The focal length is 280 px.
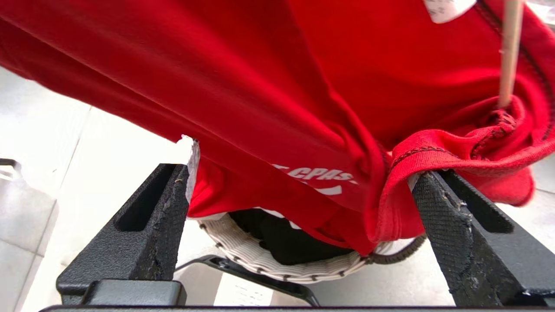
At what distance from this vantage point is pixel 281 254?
0.463 meters

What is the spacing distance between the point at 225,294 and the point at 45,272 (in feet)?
2.254

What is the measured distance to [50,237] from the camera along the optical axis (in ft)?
2.784

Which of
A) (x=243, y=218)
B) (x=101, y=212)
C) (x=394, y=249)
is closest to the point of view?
(x=394, y=249)

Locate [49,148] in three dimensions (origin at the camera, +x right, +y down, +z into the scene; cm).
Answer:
(-72.1, -3.2, 87.1)

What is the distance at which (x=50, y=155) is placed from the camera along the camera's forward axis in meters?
0.870

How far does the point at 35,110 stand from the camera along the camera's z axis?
0.883 m

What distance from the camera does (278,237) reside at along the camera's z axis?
0.466m

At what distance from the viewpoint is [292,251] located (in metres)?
0.460

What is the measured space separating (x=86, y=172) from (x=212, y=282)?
1.952 feet

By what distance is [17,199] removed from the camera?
2.860ft

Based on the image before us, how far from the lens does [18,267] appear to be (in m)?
0.854

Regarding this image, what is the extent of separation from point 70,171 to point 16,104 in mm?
291

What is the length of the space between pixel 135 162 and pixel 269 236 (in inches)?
22.27

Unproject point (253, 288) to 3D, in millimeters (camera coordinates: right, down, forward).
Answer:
(-47, 242, 523)

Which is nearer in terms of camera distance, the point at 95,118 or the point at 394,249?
the point at 394,249

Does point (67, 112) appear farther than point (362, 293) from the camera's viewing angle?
Yes
